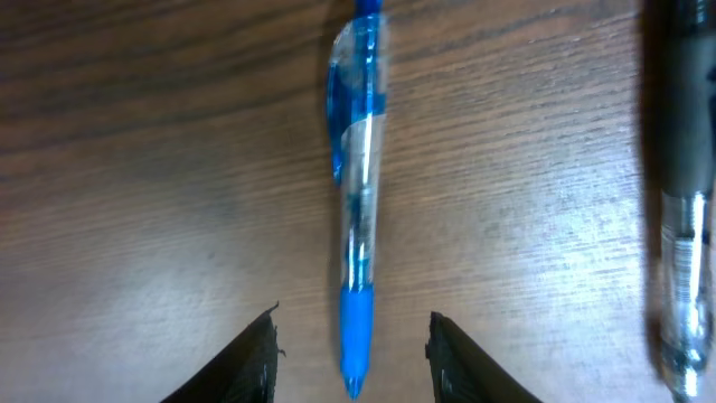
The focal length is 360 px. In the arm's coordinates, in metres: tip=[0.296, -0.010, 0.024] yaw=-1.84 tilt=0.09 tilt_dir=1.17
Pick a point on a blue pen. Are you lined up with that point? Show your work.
Blue pen: pixel (357, 213)
Where the gripper would land: (361, 274)
Gap right in the image ≈ -0.002 m
Gap up in the image ≈ 0.021 m
Image right, in the arm's axes = (cos(yaw), sin(yaw)) = (cos(-1.84), sin(-1.84)) = (-0.266, -0.964)
Image up, in the arm's axes = (-sin(yaw), cos(yaw)) = (0.964, -0.266)
Move = gap right × image right + gap up × image up = -0.002 × (-0.266, -0.964) + 0.021 × (0.964, -0.266) = (0.021, -0.004) m
Goal = tip + move = (0.296, -0.010) + (0.021, -0.004) = (0.317, -0.014) m
Distance to move = √(0.021² + (-0.004)²) = 0.021 m
Lined up (within 0.02 m)? 0.021 ≥ 0.02, so no
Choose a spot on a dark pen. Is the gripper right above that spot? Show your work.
Dark pen: pixel (680, 224)
Where the gripper would land: (361, 274)
Gap right in the image ≈ 0.090 m
Gap up in the image ≈ 0.023 m
Image right, in the arm's axes = (cos(yaw), sin(yaw)) = (cos(-1.84), sin(-1.84)) = (-0.266, -0.964)
Image up, in the arm's axes = (-sin(yaw), cos(yaw)) = (0.964, -0.266)
Move = gap right × image right + gap up × image up = 0.090 × (-0.266, -0.964) + 0.023 × (0.964, -0.266) = (-0.002, -0.093) m
Goal = tip + move = (0.296, -0.010) + (-0.002, -0.093) = (0.294, -0.103) m
Distance to move = √((-0.002)² + (-0.093)²) = 0.093 m
Lined up (within 0.02 m)? 0.093 ≥ 0.02, so no
